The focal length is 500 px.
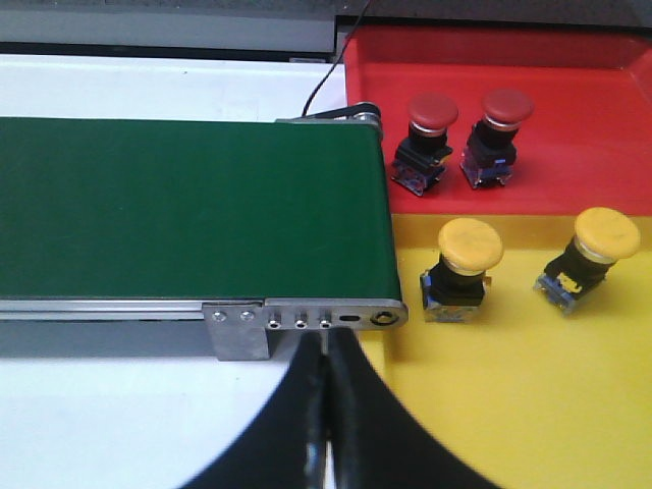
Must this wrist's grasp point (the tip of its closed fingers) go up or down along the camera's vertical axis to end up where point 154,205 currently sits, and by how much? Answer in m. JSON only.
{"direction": "up", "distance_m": 0.050}

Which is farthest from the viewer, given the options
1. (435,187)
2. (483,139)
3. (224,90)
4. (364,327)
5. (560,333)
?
(224,90)

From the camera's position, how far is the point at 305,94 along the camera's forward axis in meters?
0.509

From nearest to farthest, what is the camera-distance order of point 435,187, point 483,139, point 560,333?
point 560,333 → point 483,139 → point 435,187

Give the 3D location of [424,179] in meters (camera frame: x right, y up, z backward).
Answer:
(0.077, 0.044, -0.403)

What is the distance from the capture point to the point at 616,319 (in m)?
0.351

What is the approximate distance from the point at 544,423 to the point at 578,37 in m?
0.403

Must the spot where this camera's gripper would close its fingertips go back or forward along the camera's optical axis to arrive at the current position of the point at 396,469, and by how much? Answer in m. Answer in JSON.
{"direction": "back", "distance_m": 0.054}

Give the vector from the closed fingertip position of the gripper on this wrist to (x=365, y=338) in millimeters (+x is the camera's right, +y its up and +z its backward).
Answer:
(21, -32, -188)

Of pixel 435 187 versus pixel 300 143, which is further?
pixel 435 187

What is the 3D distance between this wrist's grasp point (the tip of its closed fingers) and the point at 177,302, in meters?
0.179

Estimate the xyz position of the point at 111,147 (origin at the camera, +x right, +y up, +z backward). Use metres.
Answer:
(-0.150, 0.060, -0.345)

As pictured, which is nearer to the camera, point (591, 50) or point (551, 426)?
point (551, 426)

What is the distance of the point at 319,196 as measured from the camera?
325 millimetres

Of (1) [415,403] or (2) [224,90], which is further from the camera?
(2) [224,90]

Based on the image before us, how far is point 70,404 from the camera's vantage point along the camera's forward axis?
0.307 metres

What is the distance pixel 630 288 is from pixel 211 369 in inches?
11.95

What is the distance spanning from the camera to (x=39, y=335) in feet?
1.098

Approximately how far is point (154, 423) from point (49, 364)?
0.083m

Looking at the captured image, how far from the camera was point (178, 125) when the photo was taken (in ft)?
1.187

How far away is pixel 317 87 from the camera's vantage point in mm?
476

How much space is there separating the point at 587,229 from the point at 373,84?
28.6 centimetres

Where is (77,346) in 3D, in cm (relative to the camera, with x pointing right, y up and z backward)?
(-16.5, -7.4, -33.1)

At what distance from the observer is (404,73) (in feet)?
1.743

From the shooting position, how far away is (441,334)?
0.340 metres

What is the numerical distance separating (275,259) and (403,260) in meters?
0.125

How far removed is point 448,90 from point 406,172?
0.155 meters
